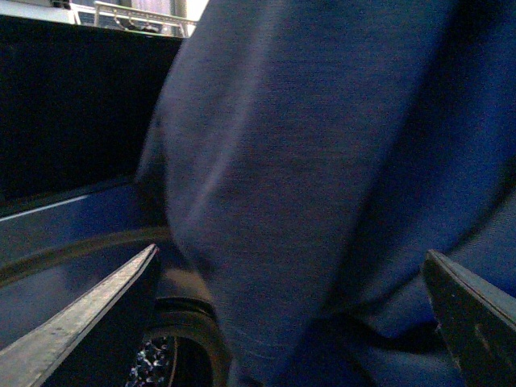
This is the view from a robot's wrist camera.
Would you say the end effector should go up or down, in its camera view, to point directly at the navy ribbed knit garment at [322, 161]? Tell me briefly.
Answer:
Direction: up.
